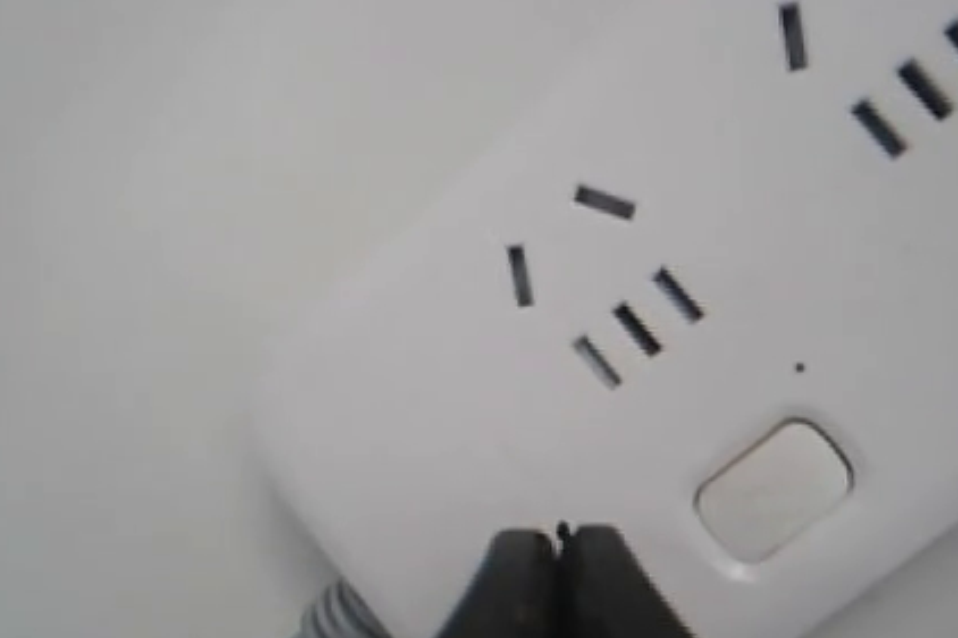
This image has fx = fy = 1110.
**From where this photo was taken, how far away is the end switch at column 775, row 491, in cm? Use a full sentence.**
The distance between the lens and the end switch at column 775, row 491 is 13 centimeters.

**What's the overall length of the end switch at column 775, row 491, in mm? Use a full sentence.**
The span of the end switch at column 775, row 491 along its longest direction is 18 millimeters.

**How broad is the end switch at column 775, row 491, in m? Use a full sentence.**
To fit around the end switch at column 775, row 491, the fingers should spread 0.01 meters.

